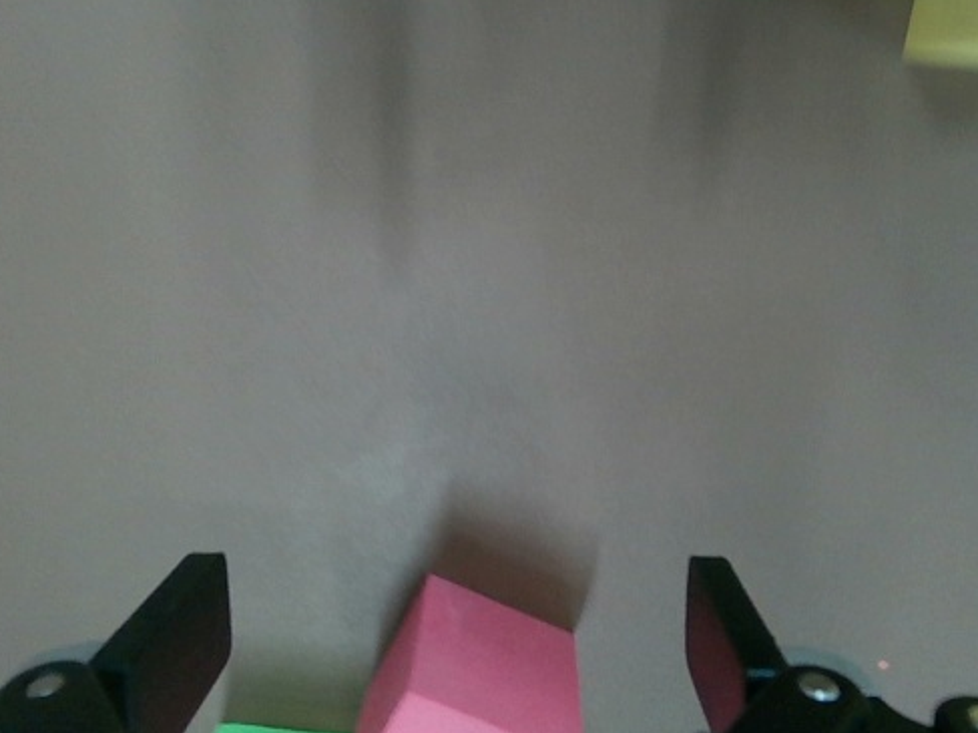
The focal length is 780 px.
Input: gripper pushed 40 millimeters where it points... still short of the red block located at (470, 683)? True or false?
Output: True
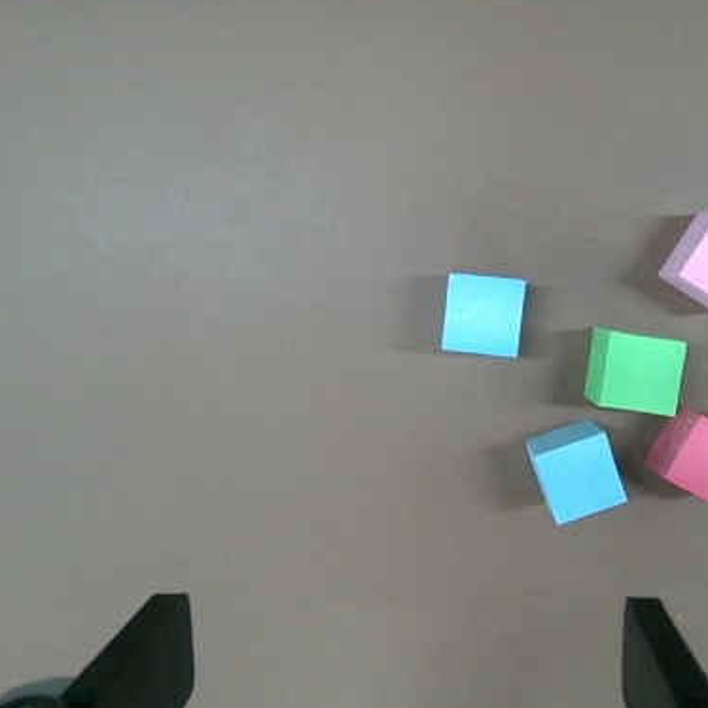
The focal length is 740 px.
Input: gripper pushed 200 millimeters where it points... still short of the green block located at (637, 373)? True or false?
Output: True
